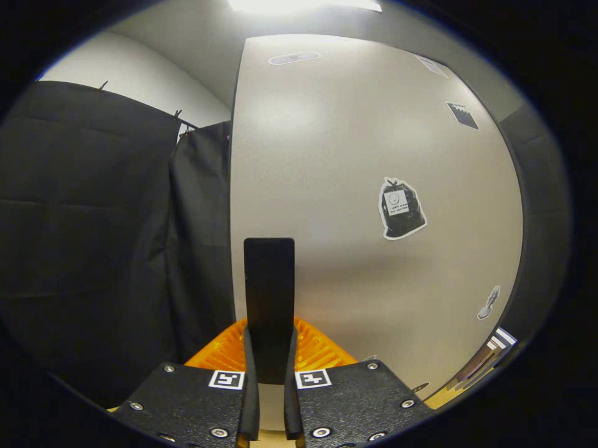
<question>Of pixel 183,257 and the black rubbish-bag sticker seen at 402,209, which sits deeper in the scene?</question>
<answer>That's pixel 183,257.</answer>
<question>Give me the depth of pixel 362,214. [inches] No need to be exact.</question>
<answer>It's roughly 6 in from the lens.</answer>
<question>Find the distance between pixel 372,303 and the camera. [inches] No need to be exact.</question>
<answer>6 in or so.</answer>
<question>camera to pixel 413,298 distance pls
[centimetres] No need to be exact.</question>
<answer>The camera is 14 cm from pixel 413,298.</answer>
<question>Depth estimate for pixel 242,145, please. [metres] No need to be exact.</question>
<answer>I'd say 0.17 m.</answer>
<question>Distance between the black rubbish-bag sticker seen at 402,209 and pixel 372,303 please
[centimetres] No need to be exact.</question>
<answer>Somewhere around 9 cm.</answer>
